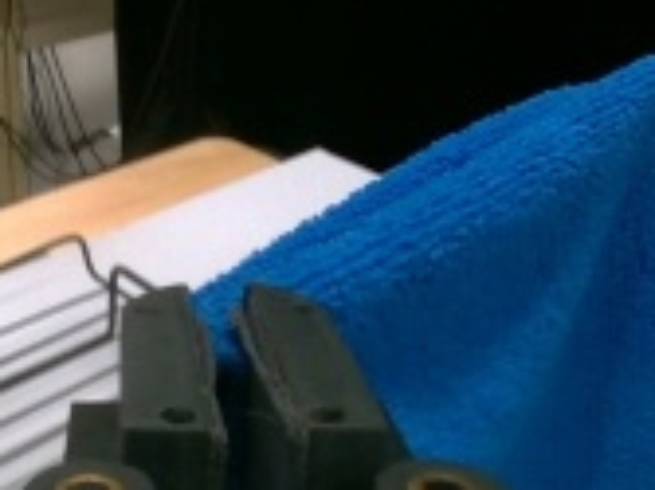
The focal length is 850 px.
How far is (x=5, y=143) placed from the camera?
166.1 centimetres

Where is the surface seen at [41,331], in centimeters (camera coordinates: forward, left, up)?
(42.9, 15.0, -4.5)

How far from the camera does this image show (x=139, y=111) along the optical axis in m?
1.537

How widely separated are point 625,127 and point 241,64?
148.4cm

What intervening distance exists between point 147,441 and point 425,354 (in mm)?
70

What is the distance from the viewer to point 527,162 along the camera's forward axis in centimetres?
16.6

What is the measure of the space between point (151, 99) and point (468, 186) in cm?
142.8

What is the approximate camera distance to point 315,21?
152.9 cm

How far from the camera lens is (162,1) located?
56.77 inches

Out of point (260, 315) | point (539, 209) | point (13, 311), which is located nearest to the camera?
point (260, 315)

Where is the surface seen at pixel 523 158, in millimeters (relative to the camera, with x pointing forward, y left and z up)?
(167, -34, 15)

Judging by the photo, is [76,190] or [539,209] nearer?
[539,209]

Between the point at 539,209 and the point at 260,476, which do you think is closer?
the point at 260,476

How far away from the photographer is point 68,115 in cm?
184.7

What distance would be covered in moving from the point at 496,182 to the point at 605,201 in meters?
0.033

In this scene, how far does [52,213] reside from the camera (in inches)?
22.54

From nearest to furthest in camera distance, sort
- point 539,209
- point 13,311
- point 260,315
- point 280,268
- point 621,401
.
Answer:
1. point 260,315
2. point 280,268
3. point 539,209
4. point 621,401
5. point 13,311

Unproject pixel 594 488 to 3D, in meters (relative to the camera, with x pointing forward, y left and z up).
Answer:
(0.196, -0.056, -0.053)

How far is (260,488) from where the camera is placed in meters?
0.085

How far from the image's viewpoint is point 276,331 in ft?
0.312

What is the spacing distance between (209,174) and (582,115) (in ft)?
1.644

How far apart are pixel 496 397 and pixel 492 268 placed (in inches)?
1.01

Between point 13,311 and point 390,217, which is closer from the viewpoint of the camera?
point 390,217
